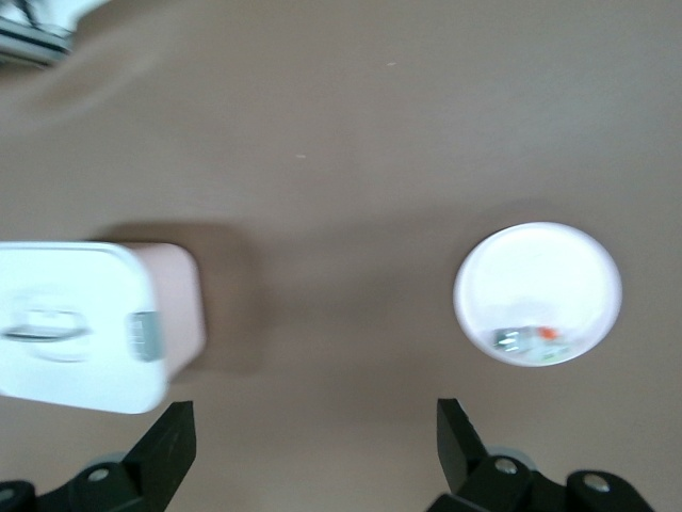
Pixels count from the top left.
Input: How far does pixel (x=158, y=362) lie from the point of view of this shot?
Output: 53.5 cm
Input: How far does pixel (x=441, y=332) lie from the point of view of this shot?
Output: 57.2 cm
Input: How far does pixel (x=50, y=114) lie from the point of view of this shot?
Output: 68.5 cm
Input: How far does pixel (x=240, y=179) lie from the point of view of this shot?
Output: 61.2 cm
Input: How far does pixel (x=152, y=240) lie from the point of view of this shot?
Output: 67.9 cm
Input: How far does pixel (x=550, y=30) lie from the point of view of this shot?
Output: 46.3 cm
